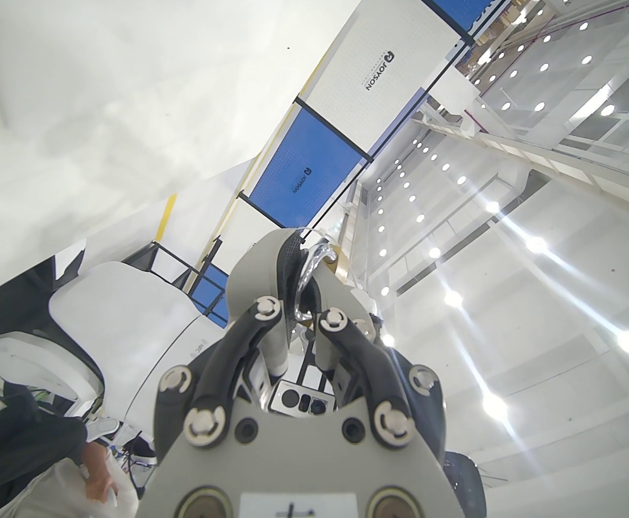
[request] Which is nearer to the camera, would you say: the point at 459,288 or the point at 512,509?
[reply] the point at 512,509
[request] Which is the more faraway one, the point at 112,37 or the point at 517,278?
[reply] the point at 517,278
[request] Is the point at 509,243 further away from the camera than the point at 243,205?
[reply] yes
